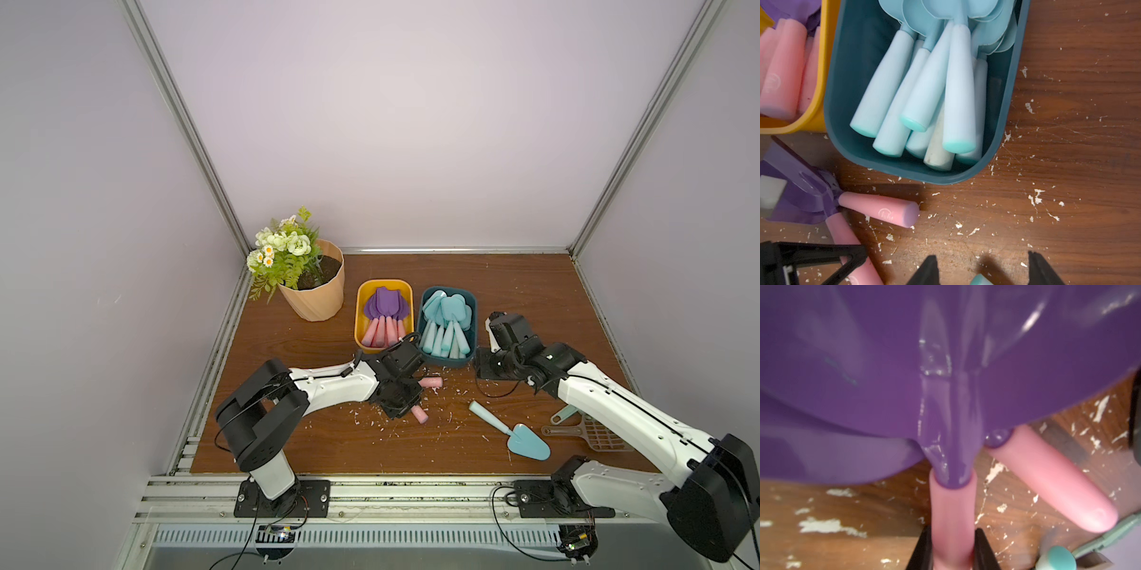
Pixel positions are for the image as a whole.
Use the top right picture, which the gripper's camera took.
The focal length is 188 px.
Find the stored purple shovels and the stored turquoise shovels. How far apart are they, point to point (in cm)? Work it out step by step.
Stored purple shovels: at (784, 72), depth ≈ 21.4 cm
Stored turquoise shovels: at (932, 77), depth ≈ 17.8 cm
Offset in the image plane ≈ 17.8 cm
Depth offset = 21.4 - 17.8 = 3.6 cm
Straight-line distance = √(offset in the image plane² + depth offset²) = √(17.8² + 3.6²) = 18.2 cm
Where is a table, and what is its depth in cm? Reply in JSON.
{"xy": [1107, 193], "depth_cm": 19.9}
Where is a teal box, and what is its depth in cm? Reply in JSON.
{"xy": [856, 77], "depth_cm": 19.7}
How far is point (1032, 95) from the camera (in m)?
0.219
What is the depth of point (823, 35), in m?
0.183
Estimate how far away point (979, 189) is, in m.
0.222
